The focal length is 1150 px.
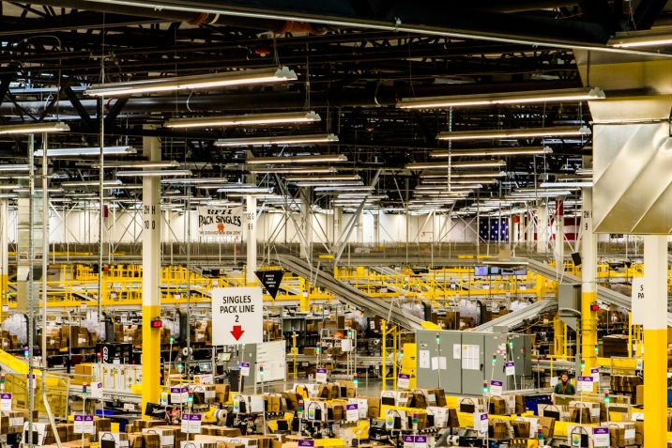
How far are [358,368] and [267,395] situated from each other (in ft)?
54.7

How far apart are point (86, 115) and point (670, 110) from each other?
34.0ft

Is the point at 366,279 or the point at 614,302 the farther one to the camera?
the point at 366,279

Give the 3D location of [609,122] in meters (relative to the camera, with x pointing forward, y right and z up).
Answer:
(10.91, 2.59, 0.96)

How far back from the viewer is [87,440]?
19.9m

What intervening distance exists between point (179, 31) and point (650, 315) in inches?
360

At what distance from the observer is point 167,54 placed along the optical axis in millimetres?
17199

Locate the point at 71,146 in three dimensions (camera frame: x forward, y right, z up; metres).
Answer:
(25.21, -5.76, 1.67)

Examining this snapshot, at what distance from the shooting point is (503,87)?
1486 cm

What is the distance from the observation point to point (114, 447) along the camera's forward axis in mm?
18673

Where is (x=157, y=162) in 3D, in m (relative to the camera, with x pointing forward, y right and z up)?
(19.84, -3.07, 1.05)

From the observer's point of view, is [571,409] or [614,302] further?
[614,302]

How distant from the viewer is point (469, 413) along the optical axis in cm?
2294

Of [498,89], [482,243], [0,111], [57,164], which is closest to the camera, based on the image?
[498,89]

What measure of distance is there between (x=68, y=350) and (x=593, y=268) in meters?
17.1

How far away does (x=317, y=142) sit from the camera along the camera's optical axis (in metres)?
24.4

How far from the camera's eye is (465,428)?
22.0 meters

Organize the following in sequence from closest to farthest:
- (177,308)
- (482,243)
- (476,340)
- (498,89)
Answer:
1. (498,89)
2. (476,340)
3. (177,308)
4. (482,243)

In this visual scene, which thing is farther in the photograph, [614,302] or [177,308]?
[177,308]

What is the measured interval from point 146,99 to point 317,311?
22.5 metres

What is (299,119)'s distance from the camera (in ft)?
44.6

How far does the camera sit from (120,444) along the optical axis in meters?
18.8

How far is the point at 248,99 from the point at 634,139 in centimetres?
920
